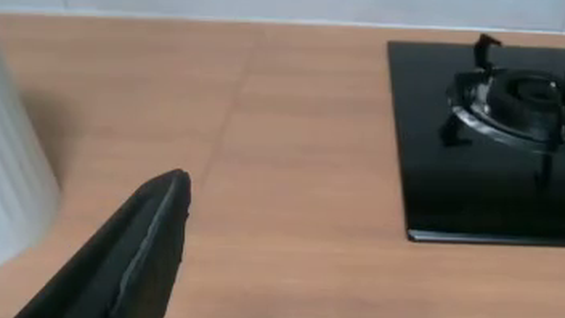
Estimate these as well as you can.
Prompt: Looking at this photo, what's the depth of the black hob @ <544, 154>? Reply in plain English.
Response: I'd estimate 21.0 inches.

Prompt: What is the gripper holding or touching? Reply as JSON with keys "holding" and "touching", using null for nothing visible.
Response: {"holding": null, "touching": null}

Prompt: which one is more distant pixel <427, 84> or pixel <77, 16>
Reply in plain English.
Response: Pixel <77, 16> is more distant.

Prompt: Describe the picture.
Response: A dark gripper finger reaches in from the lower left over a wood-look counter, with a black gas hob on the right and part of a white object at the left edge.

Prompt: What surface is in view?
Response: It is a light brown, wood-look countertop.

